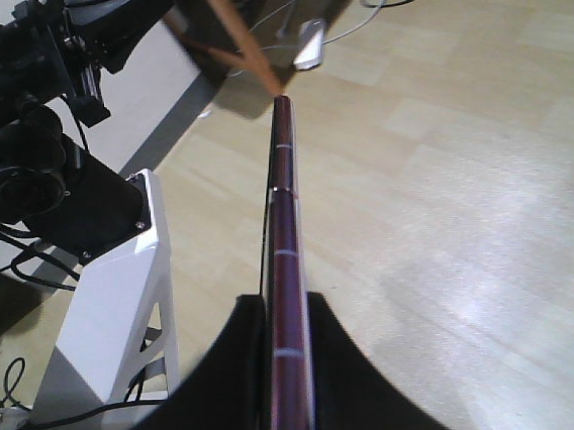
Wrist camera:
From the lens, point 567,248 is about 1.1 m away.
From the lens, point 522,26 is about 1.4 m away.
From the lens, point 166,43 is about 1.6 m away.
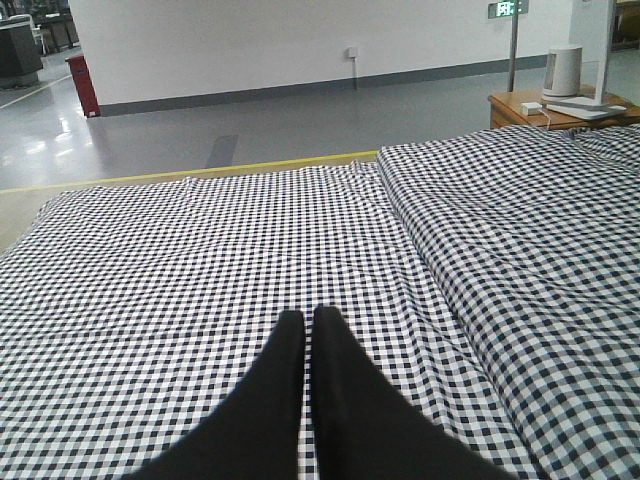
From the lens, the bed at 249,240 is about 1.1 m away.
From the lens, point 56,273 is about 1.1 m away.
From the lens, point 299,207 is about 1.3 m away.
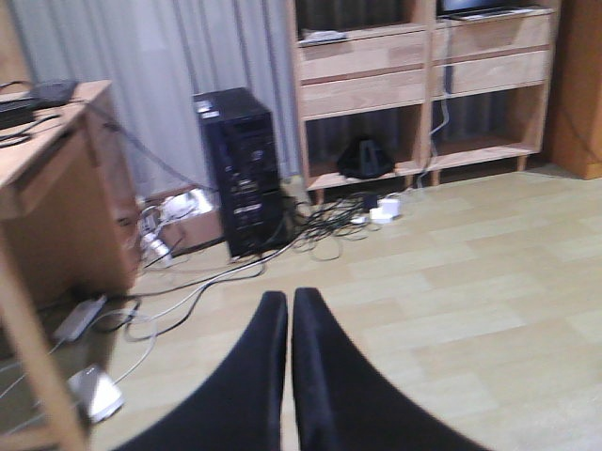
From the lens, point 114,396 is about 1.3 m away.
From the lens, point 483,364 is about 1.3 m away.
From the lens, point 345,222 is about 2.1 m away.
